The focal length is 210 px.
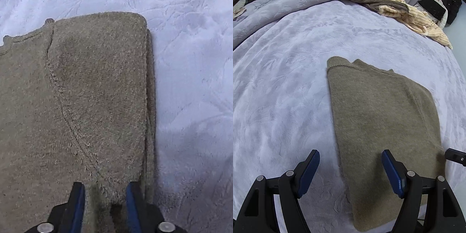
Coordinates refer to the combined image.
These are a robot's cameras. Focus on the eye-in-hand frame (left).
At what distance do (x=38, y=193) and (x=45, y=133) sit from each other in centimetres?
5.2

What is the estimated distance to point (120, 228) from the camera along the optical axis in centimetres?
12.5

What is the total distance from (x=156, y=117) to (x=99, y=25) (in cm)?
9.5

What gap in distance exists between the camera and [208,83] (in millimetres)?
158

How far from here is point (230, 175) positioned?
13.8 centimetres

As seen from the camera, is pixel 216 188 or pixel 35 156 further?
pixel 35 156

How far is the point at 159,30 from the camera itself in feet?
0.597

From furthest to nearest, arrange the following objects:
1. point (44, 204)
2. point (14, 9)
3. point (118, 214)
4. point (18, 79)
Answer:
point (14, 9) > point (18, 79) > point (44, 204) > point (118, 214)

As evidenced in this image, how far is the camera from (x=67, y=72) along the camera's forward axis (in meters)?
0.169

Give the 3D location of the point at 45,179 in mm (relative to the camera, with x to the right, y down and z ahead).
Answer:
(-59, 51, 158)

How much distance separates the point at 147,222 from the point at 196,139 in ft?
0.303

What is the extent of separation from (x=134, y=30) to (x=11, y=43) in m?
0.167

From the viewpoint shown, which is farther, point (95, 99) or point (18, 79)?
point (18, 79)

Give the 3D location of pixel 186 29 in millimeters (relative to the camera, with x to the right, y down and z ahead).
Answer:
(65, -82, 174)

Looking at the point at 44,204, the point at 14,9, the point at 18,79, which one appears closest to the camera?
the point at 44,204

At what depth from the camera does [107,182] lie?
0.136 metres

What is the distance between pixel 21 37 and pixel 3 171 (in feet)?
0.532

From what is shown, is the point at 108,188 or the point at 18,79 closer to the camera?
the point at 108,188

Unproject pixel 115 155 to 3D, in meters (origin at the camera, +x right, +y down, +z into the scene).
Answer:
(-0.001, 0.027, 0.141)

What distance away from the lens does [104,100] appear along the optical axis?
0.154m

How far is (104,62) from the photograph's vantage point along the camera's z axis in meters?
0.159

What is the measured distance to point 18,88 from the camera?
0.649 ft

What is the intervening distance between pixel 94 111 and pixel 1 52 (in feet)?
0.584
